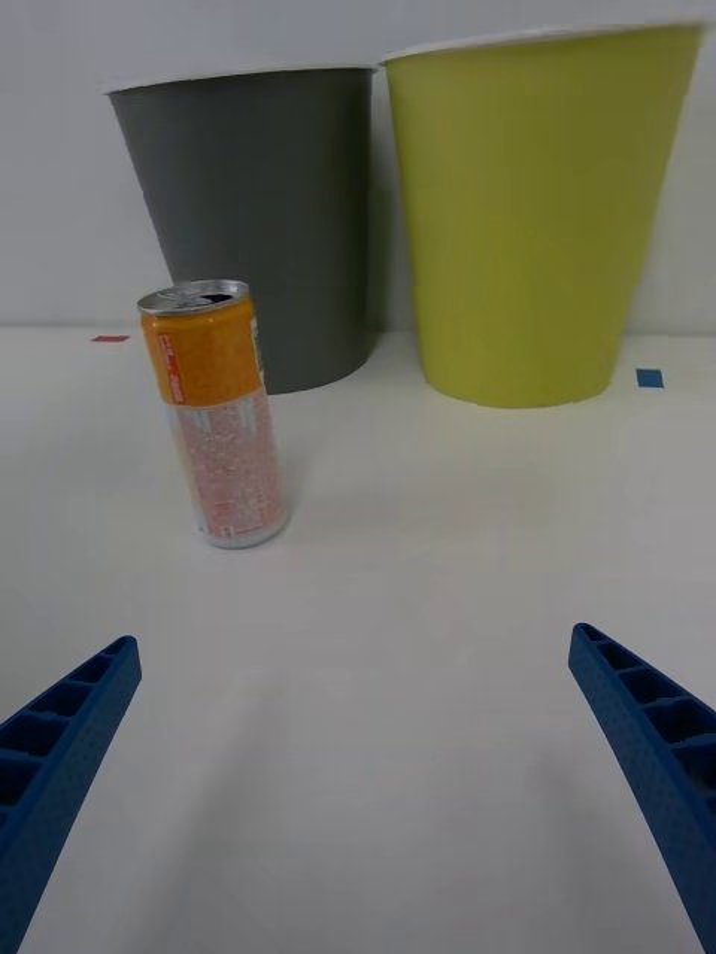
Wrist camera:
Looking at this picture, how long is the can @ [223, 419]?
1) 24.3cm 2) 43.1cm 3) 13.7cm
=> 3) 13.7cm
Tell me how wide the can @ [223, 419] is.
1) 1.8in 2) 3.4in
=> 1) 1.8in
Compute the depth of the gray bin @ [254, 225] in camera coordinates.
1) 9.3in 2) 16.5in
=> 2) 16.5in
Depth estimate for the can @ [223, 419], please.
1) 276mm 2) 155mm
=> 1) 276mm
